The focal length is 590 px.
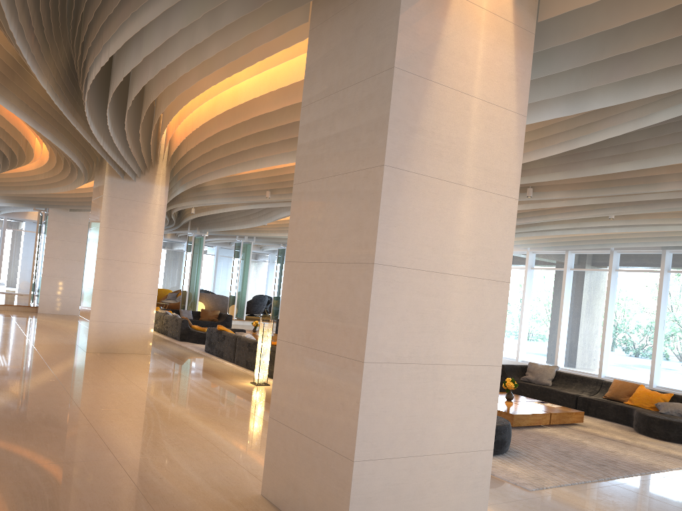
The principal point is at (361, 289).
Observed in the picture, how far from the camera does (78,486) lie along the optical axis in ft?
14.8

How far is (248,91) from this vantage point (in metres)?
7.30

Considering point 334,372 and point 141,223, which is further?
point 141,223

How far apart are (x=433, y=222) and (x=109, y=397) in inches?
223

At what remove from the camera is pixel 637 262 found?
14.9 metres

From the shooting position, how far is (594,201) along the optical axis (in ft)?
30.9

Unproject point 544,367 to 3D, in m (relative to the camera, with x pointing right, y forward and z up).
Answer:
(3.62, 11.69, -1.55)

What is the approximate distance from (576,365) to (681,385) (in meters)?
2.85

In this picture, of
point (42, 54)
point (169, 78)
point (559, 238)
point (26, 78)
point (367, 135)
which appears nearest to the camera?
point (367, 135)

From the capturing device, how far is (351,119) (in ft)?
13.4

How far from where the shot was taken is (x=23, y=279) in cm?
2604

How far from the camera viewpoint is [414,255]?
389cm

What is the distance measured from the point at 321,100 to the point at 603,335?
42.3 ft

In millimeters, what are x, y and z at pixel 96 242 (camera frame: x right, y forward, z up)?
(-5275, 11776, 939)

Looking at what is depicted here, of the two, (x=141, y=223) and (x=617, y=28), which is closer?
(x=617, y=28)

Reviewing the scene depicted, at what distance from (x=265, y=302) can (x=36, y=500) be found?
24.0m

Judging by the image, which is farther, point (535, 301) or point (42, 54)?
point (535, 301)

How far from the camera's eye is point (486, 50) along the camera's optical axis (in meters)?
4.16

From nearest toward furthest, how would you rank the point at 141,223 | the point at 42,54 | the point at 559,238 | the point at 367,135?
the point at 367,135
the point at 42,54
the point at 141,223
the point at 559,238

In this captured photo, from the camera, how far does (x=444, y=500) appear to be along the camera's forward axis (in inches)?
163

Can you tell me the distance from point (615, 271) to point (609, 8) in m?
12.2

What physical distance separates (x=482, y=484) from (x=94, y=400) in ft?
17.3

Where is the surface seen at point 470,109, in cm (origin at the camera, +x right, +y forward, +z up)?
(76, 410, 125)
